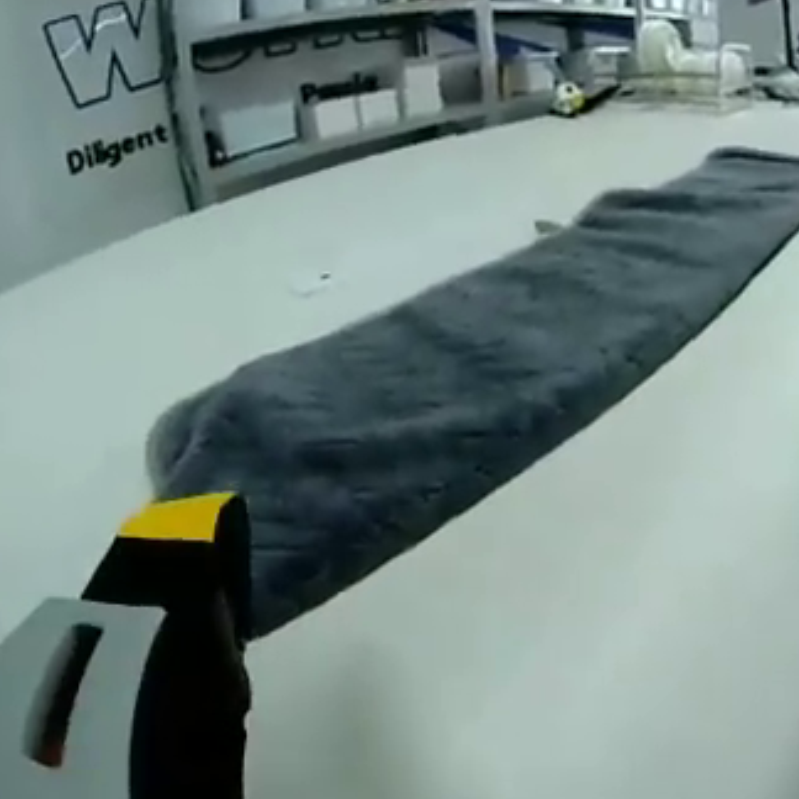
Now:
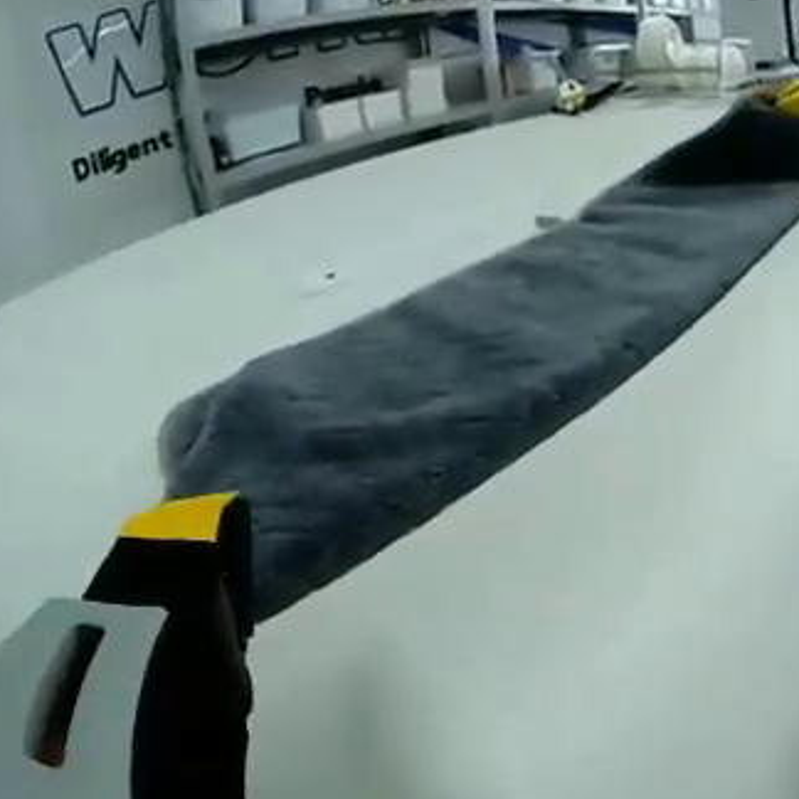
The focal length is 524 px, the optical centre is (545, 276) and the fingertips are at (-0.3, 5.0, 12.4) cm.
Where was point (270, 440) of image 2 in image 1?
[261, 451]
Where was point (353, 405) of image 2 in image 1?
[348, 415]
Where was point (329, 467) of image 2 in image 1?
[323, 480]
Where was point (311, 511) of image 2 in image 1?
[304, 530]
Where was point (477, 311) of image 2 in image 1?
[475, 319]
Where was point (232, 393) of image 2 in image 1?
[222, 400]
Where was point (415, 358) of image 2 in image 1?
[412, 367]
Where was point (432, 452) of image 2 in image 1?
[430, 467]
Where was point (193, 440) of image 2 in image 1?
[182, 448]
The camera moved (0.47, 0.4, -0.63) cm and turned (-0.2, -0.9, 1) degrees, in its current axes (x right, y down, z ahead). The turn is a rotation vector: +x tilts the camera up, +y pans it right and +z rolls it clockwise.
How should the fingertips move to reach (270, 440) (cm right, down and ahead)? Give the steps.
Same point in image 1: (261, 451)
Lens distortion: too large to triangulate
Depth: about 20.9 cm
Right of the camera: about -12.7 cm
Down from the camera: about 7.6 cm
From the fingertips = (right, down, depth) - fingertips = (-12.7, 7.6, 20.9) - (-0.3, 5.0, 12.4) = (-12.4, 2.6, 8.5) cm
If I closed now, would that point be between the fingertips? no
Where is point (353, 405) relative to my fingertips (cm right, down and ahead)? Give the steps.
Same point in image 1: (348, 415)
Lens distortion: too large to triangulate
Depth: about 24.0 cm
Right of the camera: about -9.4 cm
Down from the camera: about 6.4 cm
From the fingertips = (right, down, depth) - fingertips = (-9.4, 6.4, 24.0) - (-0.3, 5.0, 12.4) = (-9.1, 1.4, 11.6) cm
If I closed now, would that point be between the fingertips? no
